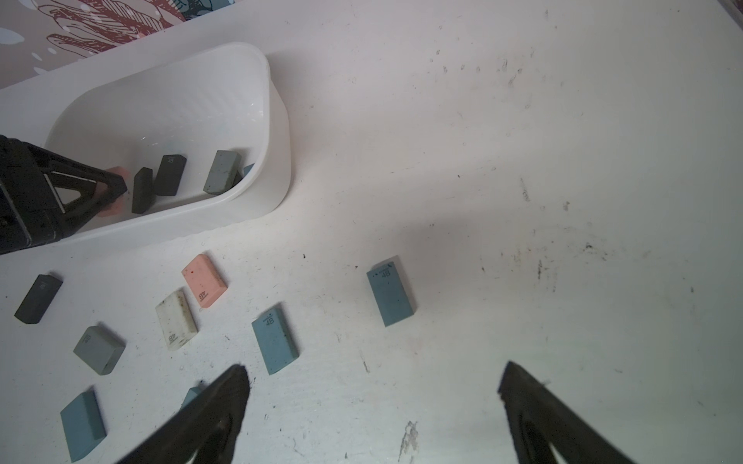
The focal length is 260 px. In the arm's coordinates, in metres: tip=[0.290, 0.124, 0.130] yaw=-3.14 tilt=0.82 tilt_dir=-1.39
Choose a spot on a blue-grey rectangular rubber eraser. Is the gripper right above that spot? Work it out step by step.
Blue-grey rectangular rubber eraser: at (390, 297)
Where the gripper would land: (402, 351)
Offset right in the picture ~ -0.007 m
Offset up in the picture ~ 0.039 m
Picture right, in the arm's axes = (cos(yaw), sin(yaw)) = (cos(-3.14), sin(-3.14)) = (-1.000, -0.002)
Picture up, in the arm's axes = (-sin(yaw), cos(yaw)) = (0.002, -1.000)
Move = offset right * picture right + offset up * picture up = -0.007 * (-1.000, -0.002) + 0.039 * (0.002, -1.000) = (0.007, -0.039) m
Goal = tip + move = (0.290, 0.124) + (0.007, -0.039) = (0.297, 0.085) m
Distance to move = sqrt(0.007**2 + (-0.039)**2) = 0.040 m
Lined up (within 0.02 m)? 0.040 >= 0.02, so no
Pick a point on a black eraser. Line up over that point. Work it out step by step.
Black eraser: at (174, 161)
Where the gripper would land: (402, 351)
Offset right in the picture ~ -0.253 m
Offset up in the picture ~ 0.180 m
Picture right, in the arm's axes = (cos(yaw), sin(yaw)) = (cos(-3.14), sin(-3.14)) = (-1.000, -0.002)
Picture up, in the arm's axes = (-sin(yaw), cos(yaw)) = (0.002, -1.000)
Move = offset right * picture right + offset up * picture up = -0.253 * (-1.000, -0.002) + 0.180 * (0.002, -1.000) = (0.253, -0.179) m
Goal = tip + move = (0.290, 0.124) + (0.253, -0.179) = (0.543, -0.055) m
Distance to move = sqrt(0.253**2 + (-0.179)**2) = 0.310 m
Lined up to begin with (within 0.02 m)? 0.310 >= 0.02, so no
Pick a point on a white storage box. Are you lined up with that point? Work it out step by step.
White storage box: at (199, 105)
Where the gripper would land: (402, 351)
Offset right in the picture ~ -0.226 m
Offset up in the picture ~ 0.240 m
Picture right, in the arm's axes = (cos(yaw), sin(yaw)) = (cos(-3.14), sin(-3.14)) = (-1.000, -0.002)
Picture up, in the arm's axes = (-sin(yaw), cos(yaw)) = (0.002, -1.000)
Move = offset right * picture right + offset up * picture up = -0.226 * (-1.000, -0.002) + 0.240 * (0.002, -1.000) = (0.226, -0.240) m
Goal = tip + move = (0.290, 0.124) + (0.226, -0.240) = (0.516, -0.116) m
Distance to move = sqrt(0.226**2 + (-0.240)**2) = 0.330 m
Lined up (within 0.02 m)? 0.330 >= 0.02, so no
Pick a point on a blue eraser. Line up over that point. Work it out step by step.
Blue eraser: at (81, 414)
Where the gripper would land: (402, 351)
Offset right in the picture ~ -0.287 m
Offset up in the picture ~ -0.056 m
Picture right, in the arm's axes = (cos(yaw), sin(yaw)) = (cos(-3.14), sin(-3.14)) = (-1.000, -0.002)
Picture up, in the arm's axes = (-sin(yaw), cos(yaw)) = (0.002, -1.000)
Move = offset right * picture right + offset up * picture up = -0.287 * (-1.000, -0.002) + (-0.056) * (0.002, -1.000) = (0.287, 0.057) m
Goal = tip + move = (0.290, 0.124) + (0.287, 0.057) = (0.577, 0.181) m
Distance to move = sqrt(0.287**2 + 0.057**2) = 0.293 m
Lined up to begin with (within 0.02 m)? 0.293 >= 0.02, so no
